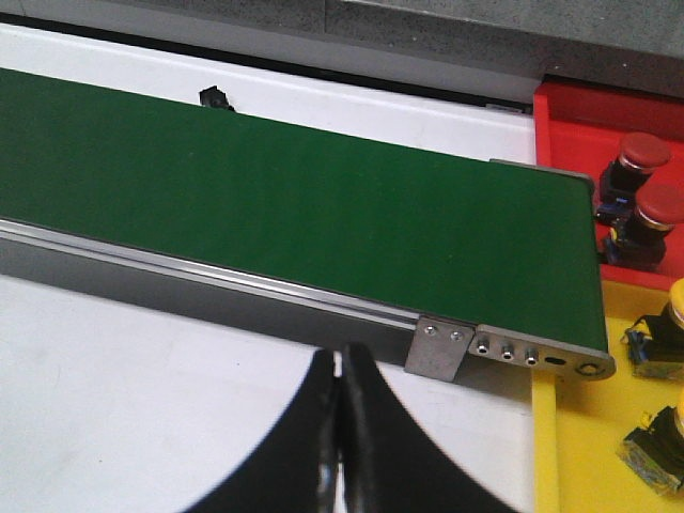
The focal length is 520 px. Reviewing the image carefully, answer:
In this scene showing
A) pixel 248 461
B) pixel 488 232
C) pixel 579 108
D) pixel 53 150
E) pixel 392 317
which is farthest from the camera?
pixel 579 108

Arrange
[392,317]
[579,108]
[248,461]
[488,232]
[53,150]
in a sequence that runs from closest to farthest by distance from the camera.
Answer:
[248,461]
[392,317]
[488,232]
[53,150]
[579,108]

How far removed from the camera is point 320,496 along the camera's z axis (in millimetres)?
64

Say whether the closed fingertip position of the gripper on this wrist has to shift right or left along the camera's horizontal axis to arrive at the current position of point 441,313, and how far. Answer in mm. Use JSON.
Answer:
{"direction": "right", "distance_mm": 58}

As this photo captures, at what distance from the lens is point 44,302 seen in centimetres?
38.2

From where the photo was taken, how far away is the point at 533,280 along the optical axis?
0.330 m

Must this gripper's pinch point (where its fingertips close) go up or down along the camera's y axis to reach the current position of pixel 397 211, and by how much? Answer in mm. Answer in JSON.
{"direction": "up", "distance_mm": 55}

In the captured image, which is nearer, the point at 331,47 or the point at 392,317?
the point at 392,317

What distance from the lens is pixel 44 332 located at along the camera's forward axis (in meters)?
0.367

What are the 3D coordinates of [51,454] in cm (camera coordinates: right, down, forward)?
(-17.1, 12.5, 31.6)

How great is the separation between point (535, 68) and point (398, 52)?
5.29 inches

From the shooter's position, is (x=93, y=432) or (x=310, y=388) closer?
(x=310, y=388)

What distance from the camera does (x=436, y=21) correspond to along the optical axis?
1.611 ft

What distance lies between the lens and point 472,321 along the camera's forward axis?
1.009 ft

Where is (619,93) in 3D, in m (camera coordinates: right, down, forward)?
(0.270, -0.145, 0.512)

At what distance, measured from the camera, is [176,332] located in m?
0.372

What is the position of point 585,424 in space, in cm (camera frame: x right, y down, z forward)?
(15.8, 11.6, 34.1)

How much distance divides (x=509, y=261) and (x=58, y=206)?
0.971ft

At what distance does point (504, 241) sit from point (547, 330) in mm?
69

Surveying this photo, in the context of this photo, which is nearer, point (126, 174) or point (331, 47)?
point (126, 174)

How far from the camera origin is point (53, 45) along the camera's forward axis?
23.46 inches

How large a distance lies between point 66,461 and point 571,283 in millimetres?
323

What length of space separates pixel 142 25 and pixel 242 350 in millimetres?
412

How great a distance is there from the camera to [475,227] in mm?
356

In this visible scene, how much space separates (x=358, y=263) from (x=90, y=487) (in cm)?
20.3

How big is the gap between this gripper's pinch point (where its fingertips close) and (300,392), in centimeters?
2.8

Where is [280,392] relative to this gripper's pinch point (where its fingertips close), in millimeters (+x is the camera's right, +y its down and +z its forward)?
(-41, 66, 231)
